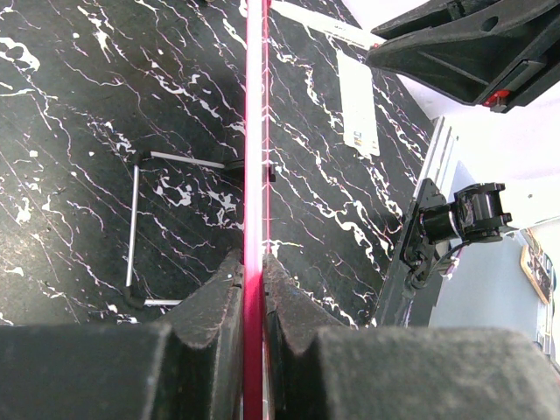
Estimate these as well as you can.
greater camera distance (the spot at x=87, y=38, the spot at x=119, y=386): spot at x=87, y=38
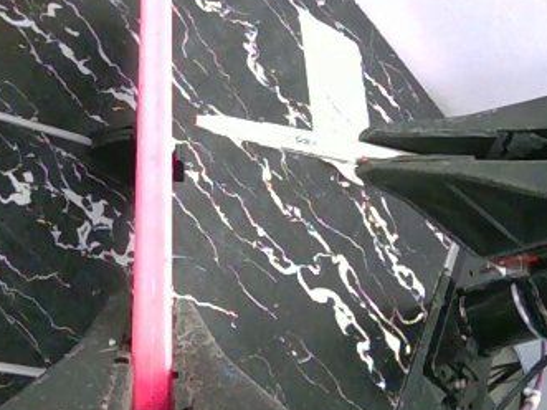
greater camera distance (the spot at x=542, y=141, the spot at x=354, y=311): spot at x=354, y=311
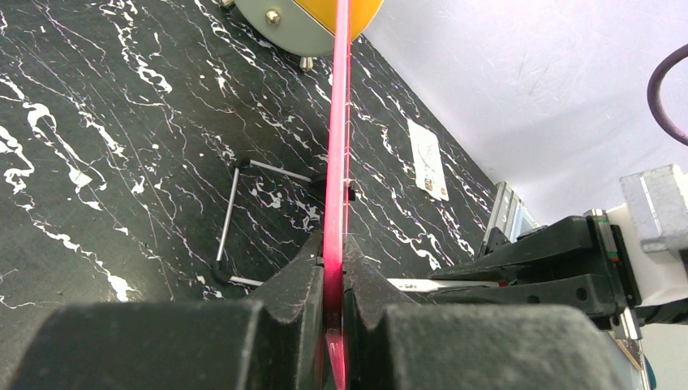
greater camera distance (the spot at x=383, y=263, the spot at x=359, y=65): spot at x=359, y=65
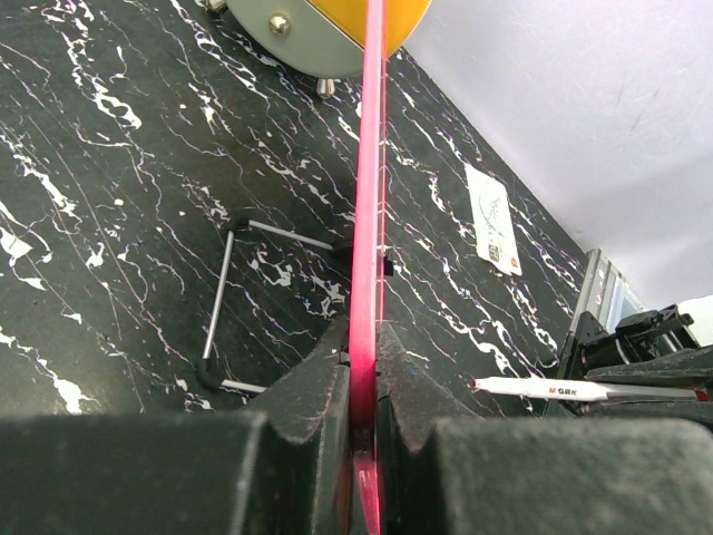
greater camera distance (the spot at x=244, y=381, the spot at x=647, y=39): spot at x=647, y=39
